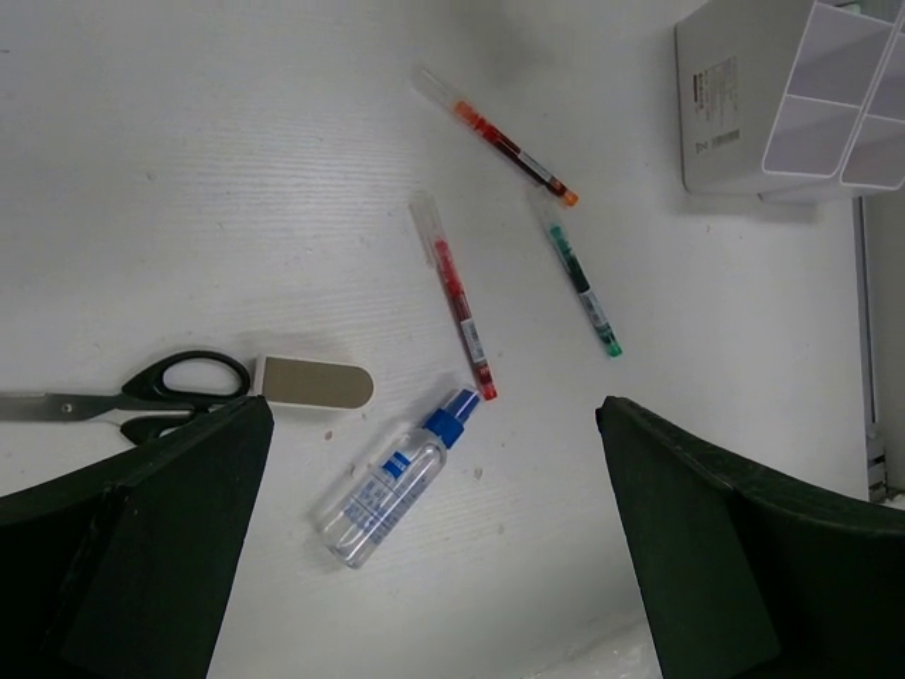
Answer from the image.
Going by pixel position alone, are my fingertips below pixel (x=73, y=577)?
no
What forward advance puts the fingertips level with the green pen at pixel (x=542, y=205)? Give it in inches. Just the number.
9.8
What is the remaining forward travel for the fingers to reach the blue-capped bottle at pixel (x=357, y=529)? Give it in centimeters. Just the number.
3.7
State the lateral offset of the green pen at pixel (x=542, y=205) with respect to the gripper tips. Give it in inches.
right by 2.7
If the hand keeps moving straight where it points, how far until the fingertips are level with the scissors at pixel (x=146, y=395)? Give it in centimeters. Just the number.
8.0
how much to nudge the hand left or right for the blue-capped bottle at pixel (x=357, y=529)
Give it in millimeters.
left by 51
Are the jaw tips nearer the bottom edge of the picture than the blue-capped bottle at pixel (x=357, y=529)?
no
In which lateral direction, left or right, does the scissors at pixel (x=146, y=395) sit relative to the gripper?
left
